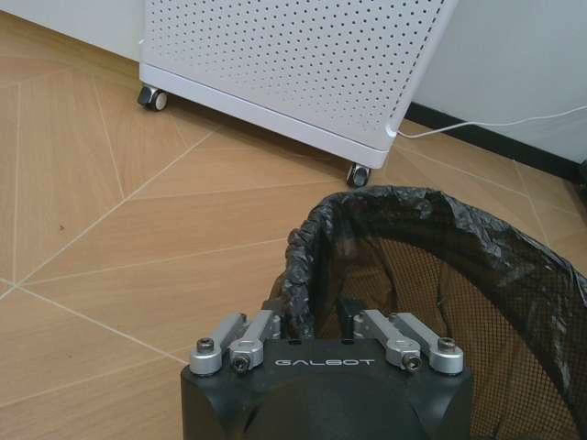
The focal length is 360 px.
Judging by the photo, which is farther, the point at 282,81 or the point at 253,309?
the point at 282,81

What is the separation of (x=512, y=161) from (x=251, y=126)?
847 millimetres

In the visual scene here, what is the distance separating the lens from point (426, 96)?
1141mm

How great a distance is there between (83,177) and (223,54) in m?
0.34

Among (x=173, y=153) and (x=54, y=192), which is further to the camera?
(x=173, y=153)

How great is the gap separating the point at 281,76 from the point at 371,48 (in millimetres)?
174

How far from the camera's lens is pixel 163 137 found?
74.8 cm

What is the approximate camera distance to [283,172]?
2.503ft

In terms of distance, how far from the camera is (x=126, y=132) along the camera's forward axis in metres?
0.72

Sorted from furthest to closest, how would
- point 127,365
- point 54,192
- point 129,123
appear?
point 129,123
point 54,192
point 127,365

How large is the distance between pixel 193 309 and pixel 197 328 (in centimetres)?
3.0

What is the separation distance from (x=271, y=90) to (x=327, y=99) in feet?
0.38

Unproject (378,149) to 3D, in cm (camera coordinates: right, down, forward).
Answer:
(16.6, -15.0, 72.2)

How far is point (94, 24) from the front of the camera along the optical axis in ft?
2.57

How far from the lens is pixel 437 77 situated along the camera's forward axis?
1.10 meters

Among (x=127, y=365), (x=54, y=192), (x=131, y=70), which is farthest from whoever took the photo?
(x=131, y=70)

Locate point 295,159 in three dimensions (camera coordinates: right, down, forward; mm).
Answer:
(1, -149, 817)

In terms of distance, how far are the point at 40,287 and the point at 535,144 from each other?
1.30 m

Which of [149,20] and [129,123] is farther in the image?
[129,123]

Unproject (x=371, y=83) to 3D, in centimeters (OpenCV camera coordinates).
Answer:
(13.9, -25.6, 65.2)

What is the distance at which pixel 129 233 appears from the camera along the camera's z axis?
1.751 ft

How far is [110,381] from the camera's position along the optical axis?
377mm

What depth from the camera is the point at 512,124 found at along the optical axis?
110.7 cm
